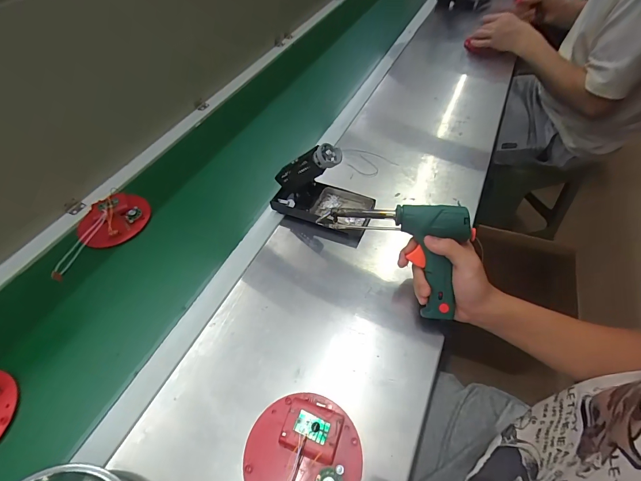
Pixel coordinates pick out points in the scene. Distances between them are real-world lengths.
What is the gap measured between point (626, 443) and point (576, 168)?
3.553 ft

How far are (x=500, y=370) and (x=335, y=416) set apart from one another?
977mm

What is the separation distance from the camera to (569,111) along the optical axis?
3.035 ft

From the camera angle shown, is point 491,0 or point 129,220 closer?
point 129,220

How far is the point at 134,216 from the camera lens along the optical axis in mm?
597

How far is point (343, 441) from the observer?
35.6 centimetres

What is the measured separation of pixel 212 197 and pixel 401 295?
72.4 centimetres

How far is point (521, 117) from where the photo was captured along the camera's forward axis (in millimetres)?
963

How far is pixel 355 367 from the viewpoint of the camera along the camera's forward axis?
1.343 feet

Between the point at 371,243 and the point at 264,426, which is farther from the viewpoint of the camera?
the point at 371,243

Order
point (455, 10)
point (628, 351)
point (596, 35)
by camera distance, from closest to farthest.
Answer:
1. point (628, 351)
2. point (596, 35)
3. point (455, 10)

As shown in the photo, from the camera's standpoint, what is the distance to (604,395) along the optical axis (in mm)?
318

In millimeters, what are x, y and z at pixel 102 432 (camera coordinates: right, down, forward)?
(-251, 221, 379)

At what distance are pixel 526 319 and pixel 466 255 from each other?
109 mm

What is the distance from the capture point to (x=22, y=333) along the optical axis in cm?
50.0

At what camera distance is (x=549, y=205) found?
1.317m

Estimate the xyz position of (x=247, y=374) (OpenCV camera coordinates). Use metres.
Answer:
(-0.091, 0.167, 0.411)

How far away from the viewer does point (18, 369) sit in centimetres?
49.6

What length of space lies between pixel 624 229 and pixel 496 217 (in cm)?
48.0

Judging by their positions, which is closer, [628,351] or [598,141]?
[628,351]

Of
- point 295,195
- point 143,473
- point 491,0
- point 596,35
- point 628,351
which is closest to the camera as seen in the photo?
point 143,473

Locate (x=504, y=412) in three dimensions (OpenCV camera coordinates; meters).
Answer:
(0.270, 0.252, 0.483)

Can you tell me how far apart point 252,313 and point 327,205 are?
223 mm
